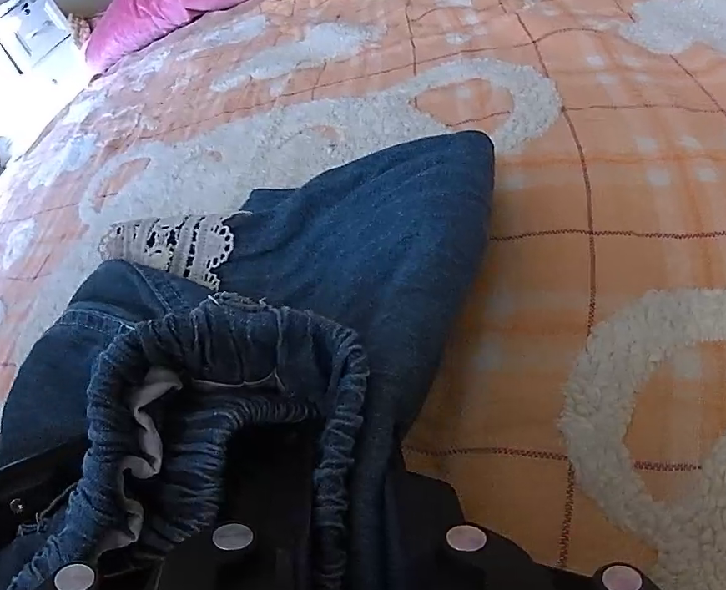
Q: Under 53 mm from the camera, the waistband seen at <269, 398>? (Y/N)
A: N
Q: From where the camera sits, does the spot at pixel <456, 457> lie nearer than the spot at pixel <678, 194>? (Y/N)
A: Y
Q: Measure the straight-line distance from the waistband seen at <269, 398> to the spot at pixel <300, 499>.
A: 28 mm
